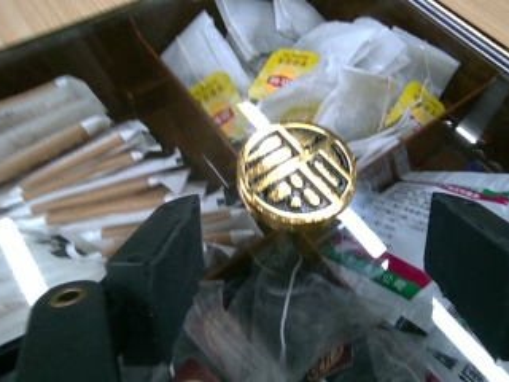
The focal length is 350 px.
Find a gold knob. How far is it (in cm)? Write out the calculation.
Pixel: (296, 175)
Edges: (238, 172), (355, 180)
Size in the image = √((355 - 238)² + (180 - 172)²) = 117 px
Real size ≈ 3.1 cm
Depth = focal length · real size / size in the image = 350 · 3.1 / 117 = 9.3 cm
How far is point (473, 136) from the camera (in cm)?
18.4
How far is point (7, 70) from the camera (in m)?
0.143
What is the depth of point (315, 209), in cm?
8.8
